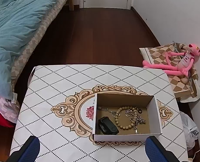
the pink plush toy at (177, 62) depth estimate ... 0.923 m.
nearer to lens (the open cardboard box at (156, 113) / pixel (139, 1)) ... The open cardboard box at (156, 113).
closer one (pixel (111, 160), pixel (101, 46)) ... Pixel (111, 160).
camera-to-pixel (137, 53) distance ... 1.371 m.
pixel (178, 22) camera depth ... 0.947 m.
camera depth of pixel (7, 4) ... 1.181 m.
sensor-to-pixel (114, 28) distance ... 1.703 m.
